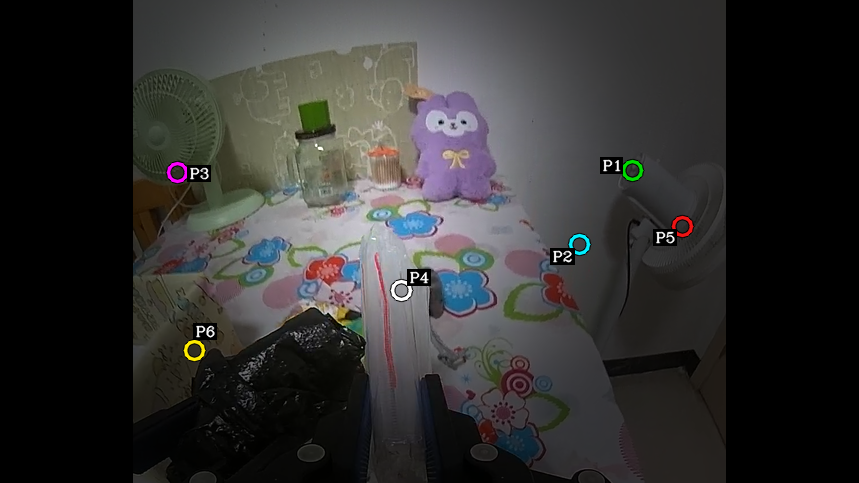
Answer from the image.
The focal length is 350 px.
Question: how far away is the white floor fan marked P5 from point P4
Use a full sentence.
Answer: As the crow flies, point P4 to the white floor fan marked P5 is 26.3 inches.

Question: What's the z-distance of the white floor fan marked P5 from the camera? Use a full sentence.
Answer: The distance from the camera to the white floor fan marked P5 comes out to 22.1 inches.

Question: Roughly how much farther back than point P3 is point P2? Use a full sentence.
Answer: From the viewpoint, point P2 is farther than point P3 by approximately 13.2 inches.

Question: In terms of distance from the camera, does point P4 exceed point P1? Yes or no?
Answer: No

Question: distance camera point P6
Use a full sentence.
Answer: From the lens, point P6 is about 8.3 inches away.

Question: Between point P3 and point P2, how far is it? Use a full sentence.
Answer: A straight line from point P2 to point P3 would be 34.4 inches long.

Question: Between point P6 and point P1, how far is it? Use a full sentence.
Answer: Point P1 and point P6 sit about 29.3 inches from each other.

